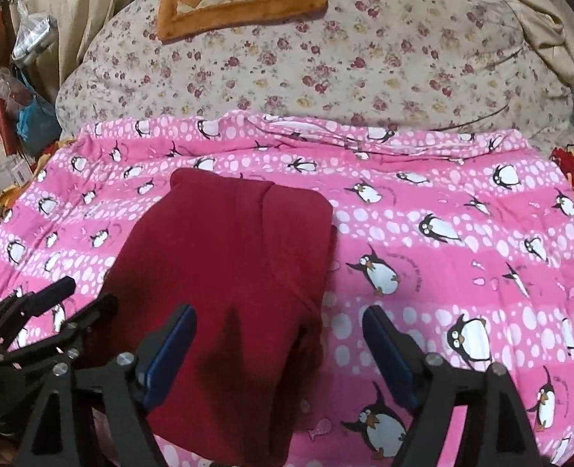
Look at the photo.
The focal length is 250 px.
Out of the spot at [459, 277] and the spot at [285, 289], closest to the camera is the spot at [285, 289].
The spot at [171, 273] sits 18 cm from the camera.
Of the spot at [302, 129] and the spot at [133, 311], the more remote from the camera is the spot at [302, 129].
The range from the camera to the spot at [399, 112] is 38 cm.
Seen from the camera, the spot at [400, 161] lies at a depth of 39 cm.
